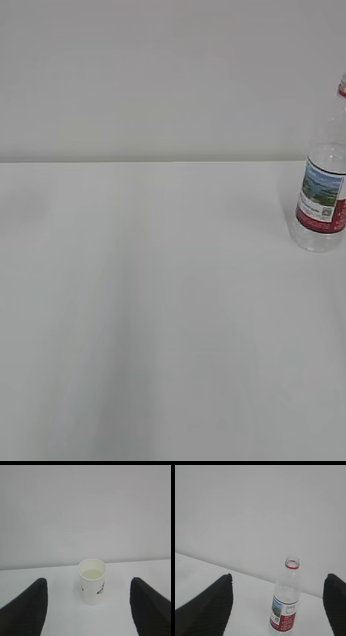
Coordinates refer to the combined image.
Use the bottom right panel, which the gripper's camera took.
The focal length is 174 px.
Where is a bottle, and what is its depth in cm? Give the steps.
Location: (285, 604)
Edges: (273, 594), (299, 598)
Span in pixels = sqrt((299 - 273)^2 + (598 - 594)^2) = 26 px
Real span: about 6.0 cm
Depth = focal length * real span / span in pixels = 174 * 6.0 / 26 = 40.2 cm
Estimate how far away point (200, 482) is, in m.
0.59
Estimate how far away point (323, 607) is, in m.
0.56
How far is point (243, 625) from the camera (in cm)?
46.7
